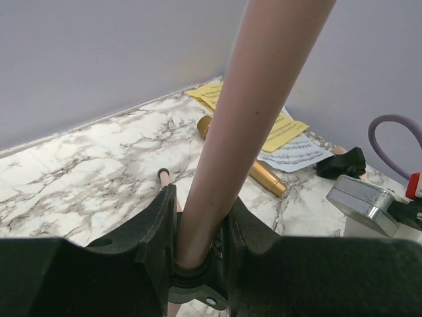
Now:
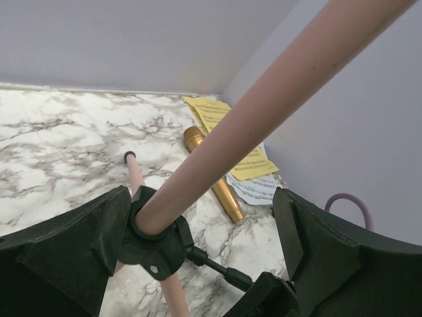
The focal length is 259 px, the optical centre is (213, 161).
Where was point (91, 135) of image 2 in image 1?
[109, 162]
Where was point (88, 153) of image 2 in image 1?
[111, 181]
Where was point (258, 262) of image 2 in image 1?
[318, 227]
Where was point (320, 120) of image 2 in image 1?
[334, 57]
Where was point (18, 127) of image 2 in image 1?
[42, 180]
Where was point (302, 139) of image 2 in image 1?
[323, 85]
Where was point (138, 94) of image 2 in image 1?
[142, 107]
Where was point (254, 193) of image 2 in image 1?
[290, 159]
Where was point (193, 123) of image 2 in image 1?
[204, 114]
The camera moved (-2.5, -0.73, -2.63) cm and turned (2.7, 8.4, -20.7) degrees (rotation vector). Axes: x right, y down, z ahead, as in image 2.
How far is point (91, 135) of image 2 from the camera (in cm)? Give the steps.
Match in image 1: (109, 162)
Lens distortion: small
Corrected for the turn = (109, 162) rotated by (-2.7, -8.4, 20.7) degrees = (68, 128)
Parallax in x = 68 − 91 = -23 px
Pixels from centre = 68 − 213 = -145 px
Depth = (focal length × move right − pixels from centre × move ahead) / parallax = (259 × (-2.5) − (-145) × (-2.63)) / (-23) = (-647.5 − 381.35) / (-23) = -1028.85 / (-23) = 44.7 cm
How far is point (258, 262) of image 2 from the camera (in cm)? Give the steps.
Match in image 1: (318, 227)
Lens distortion: small
Corrected for the turn = (318, 227) rotated by (-2.7, -8.4, 20.7) degrees = (247, 263)
Parallax in x = 247 − 258 = -11 px
Pixels from centre = 247 − 213 = 34 px
Depth = (focal length × move right − pixels from centre × move ahead) / parallax = (259 × (-2.5) − 34 × (-2.63)) / (-11) = (-647.5 − (-89.42)) / (-11) = -558.08 / (-11) = 50.7 cm
